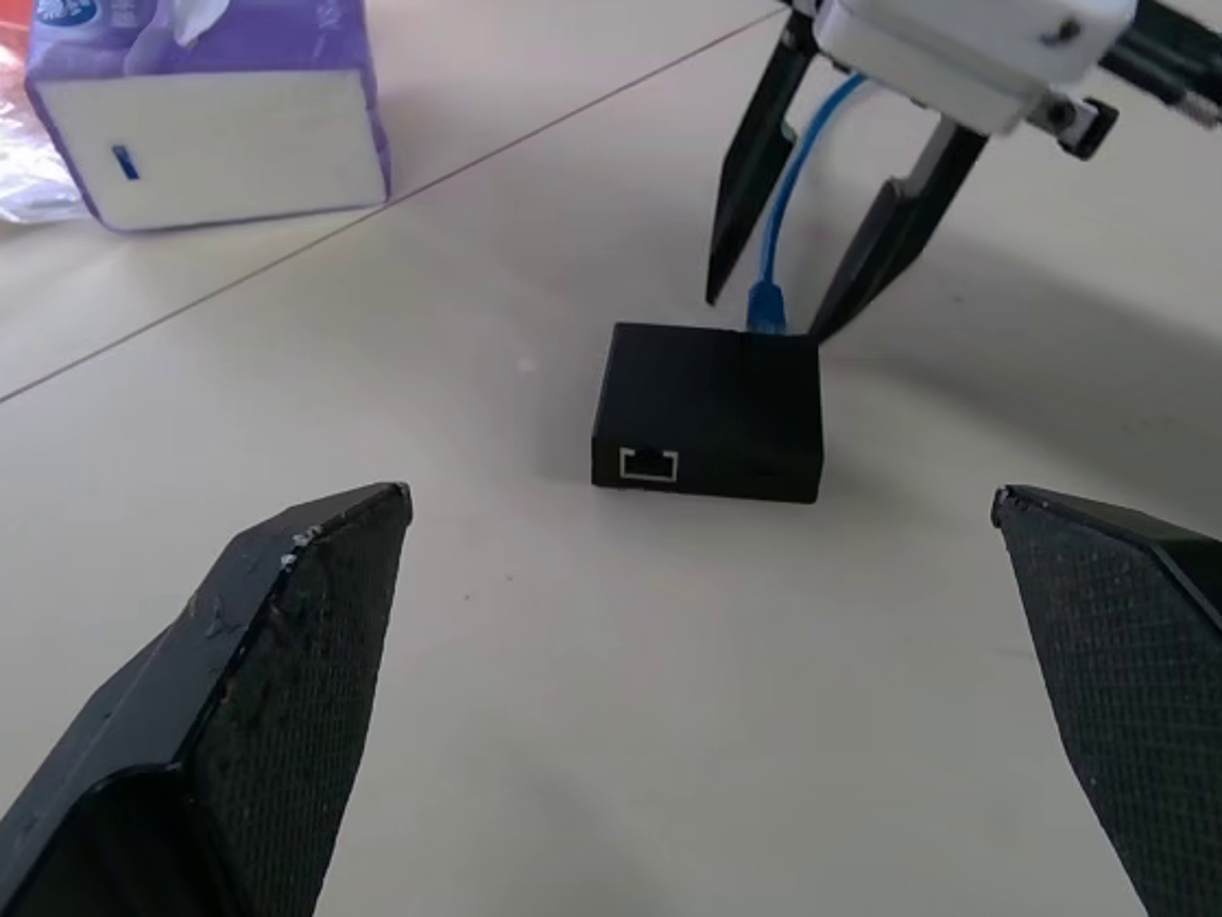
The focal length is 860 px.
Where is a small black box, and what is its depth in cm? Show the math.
Pixel: (705, 409)
Opposite edges: (600, 403), (822, 421)
Span in pixels = √((822 - 600)² + (421 - 403)²) = 223 px
Actual span ≈ 5.0 cm
Distance = focal length · actual span / span in pixels = 860 · 5.0 / 223 = 19.3 cm
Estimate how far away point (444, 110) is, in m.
0.310
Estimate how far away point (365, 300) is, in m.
0.241
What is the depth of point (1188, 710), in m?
0.068
